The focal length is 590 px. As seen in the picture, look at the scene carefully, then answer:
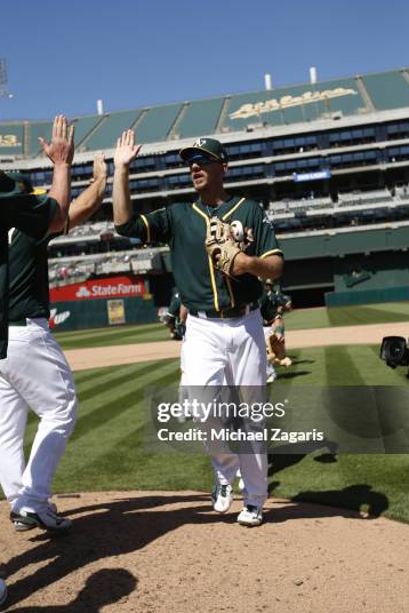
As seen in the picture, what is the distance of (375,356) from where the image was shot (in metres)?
12.6

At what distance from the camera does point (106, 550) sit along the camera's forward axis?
3.56 metres

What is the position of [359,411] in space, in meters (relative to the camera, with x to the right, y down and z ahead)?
(1.92, 1.30, 7.41)

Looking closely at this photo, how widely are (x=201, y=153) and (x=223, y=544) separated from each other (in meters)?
2.53

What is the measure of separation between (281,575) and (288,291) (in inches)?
1871

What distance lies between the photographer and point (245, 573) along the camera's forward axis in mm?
3171

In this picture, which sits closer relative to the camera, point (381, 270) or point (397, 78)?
point (381, 270)

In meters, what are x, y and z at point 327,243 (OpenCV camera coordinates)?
(9.96, -5.15, 48.31)

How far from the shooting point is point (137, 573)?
3210mm

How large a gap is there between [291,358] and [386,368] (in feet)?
10.9

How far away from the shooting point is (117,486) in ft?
17.3

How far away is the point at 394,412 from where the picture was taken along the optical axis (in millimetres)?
7187

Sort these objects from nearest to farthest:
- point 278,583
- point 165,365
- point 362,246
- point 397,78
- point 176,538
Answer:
point 278,583
point 176,538
point 165,365
point 362,246
point 397,78

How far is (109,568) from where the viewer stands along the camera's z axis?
328cm

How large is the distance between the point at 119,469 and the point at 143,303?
3676cm

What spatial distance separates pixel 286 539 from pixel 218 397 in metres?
0.99

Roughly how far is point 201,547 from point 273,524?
643 millimetres

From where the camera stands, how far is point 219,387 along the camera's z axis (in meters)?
4.04

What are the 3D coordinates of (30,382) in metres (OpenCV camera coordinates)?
(-1.13, 0.49, 3.84)

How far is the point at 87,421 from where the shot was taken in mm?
8374

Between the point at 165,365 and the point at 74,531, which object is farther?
the point at 165,365

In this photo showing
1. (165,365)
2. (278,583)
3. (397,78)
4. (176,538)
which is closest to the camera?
(278,583)
